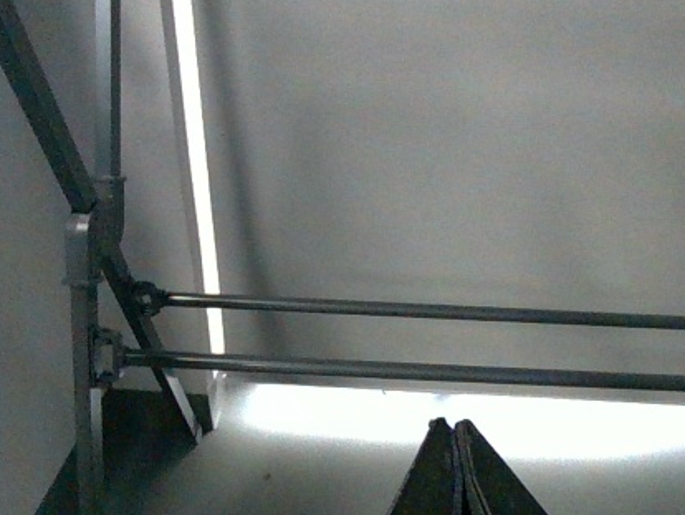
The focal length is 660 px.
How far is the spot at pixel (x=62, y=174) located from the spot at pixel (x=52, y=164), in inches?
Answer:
0.7 in.
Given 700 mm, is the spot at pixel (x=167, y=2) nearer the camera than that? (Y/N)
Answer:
N.
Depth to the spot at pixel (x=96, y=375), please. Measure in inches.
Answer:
38.3 in.
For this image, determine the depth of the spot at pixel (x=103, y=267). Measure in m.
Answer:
1.033 m.
